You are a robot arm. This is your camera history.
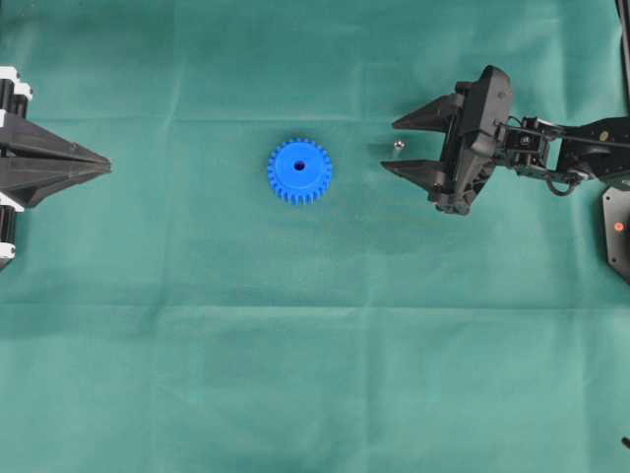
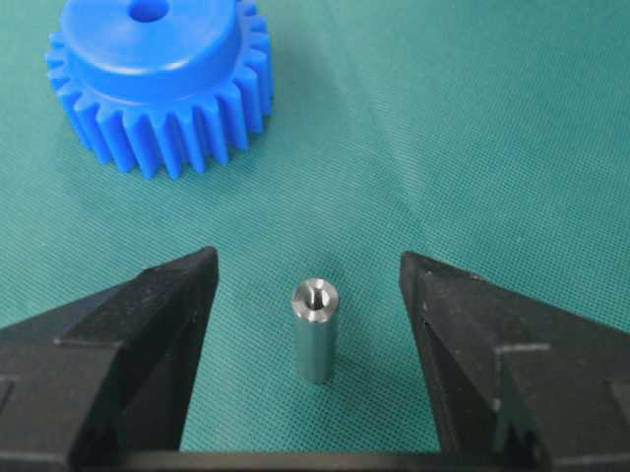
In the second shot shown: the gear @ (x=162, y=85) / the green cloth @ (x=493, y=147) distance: 0.123 m
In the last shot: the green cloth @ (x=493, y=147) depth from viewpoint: 0.241 m
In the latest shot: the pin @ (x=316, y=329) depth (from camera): 0.164 m
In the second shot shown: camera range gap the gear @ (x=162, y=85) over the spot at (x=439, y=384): 0.071 m
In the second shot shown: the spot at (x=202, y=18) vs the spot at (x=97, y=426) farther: The spot at (x=202, y=18)
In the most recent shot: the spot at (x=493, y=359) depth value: 0.099 m
